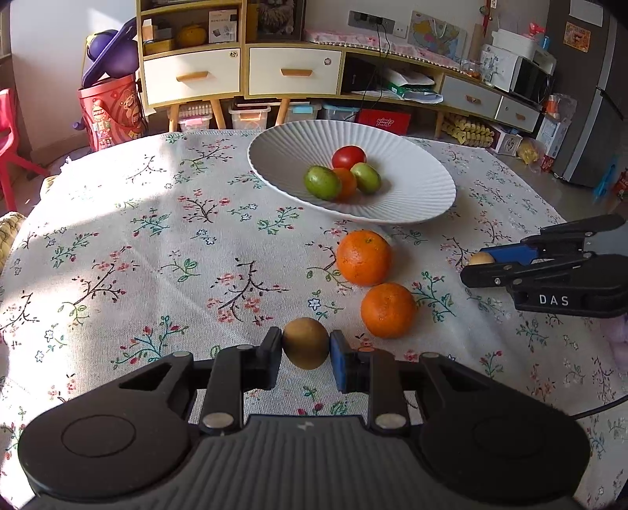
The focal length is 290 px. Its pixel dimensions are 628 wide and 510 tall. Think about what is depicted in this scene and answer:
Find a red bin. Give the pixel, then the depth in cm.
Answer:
(112,110), 81.3 cm

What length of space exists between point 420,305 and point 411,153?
0.20 meters

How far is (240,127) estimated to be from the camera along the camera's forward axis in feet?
3.64

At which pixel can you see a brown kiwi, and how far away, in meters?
[305, 343], 0.141 meters

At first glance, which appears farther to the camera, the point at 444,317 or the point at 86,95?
the point at 86,95

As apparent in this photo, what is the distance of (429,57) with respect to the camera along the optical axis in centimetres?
103.6

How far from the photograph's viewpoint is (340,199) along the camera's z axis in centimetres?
26.7

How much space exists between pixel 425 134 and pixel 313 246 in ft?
4.85

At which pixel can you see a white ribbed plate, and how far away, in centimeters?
(415, 204), 25.6 centimeters

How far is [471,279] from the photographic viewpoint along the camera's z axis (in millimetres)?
195

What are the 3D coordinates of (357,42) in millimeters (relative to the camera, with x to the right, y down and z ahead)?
(221, -949, 946)

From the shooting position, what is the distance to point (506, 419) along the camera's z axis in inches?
2.01

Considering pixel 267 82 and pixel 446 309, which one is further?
pixel 267 82

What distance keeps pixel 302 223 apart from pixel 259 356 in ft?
0.55

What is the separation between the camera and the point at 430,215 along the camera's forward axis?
22.2 cm

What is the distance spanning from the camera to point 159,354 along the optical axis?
16.3 centimetres

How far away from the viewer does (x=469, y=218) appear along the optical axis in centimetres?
30.5

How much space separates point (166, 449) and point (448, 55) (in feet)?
6.36

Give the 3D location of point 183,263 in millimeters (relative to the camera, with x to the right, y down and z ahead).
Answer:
(-94, -4, 214)

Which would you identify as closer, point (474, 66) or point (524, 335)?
point (524, 335)
